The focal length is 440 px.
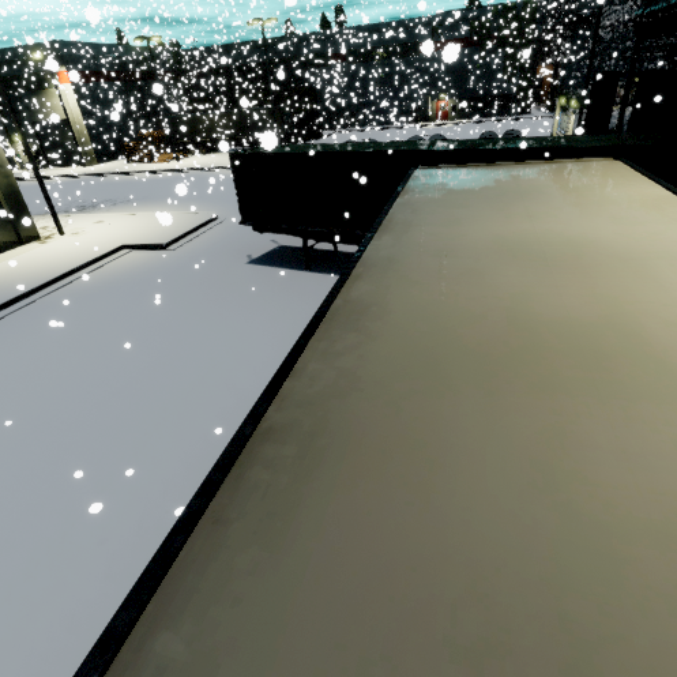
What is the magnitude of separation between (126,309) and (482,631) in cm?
1388

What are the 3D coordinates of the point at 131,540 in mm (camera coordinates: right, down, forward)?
(-2901, 2829, 5940)

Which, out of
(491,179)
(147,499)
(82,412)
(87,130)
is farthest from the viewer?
(87,130)

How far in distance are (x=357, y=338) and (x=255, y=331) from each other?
9150mm

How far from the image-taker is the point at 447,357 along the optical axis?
205cm

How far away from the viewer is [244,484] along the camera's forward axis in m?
1.46

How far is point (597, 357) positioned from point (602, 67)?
27243 millimetres

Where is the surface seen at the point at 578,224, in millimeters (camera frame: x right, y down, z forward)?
(1956, -928, 3639)

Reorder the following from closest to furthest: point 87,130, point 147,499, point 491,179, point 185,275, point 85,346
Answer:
point 491,179 < point 147,499 < point 85,346 < point 185,275 < point 87,130

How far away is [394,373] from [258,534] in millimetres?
944

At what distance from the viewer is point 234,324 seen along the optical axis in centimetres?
1158

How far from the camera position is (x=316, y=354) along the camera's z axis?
216cm

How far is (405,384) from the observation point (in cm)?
189

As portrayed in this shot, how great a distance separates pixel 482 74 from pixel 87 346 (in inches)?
2272

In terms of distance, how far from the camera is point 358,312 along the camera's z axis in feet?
8.31

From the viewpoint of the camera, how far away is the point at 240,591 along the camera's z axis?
1131 millimetres

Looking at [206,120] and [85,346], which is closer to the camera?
[85,346]

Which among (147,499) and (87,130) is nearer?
(147,499)

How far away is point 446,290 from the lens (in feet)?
8.86

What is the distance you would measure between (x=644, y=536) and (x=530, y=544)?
312mm

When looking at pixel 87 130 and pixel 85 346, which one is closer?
pixel 85 346

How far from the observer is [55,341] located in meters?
11.6

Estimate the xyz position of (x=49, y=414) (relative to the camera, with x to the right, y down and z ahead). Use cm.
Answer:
(-586, 156, 868)
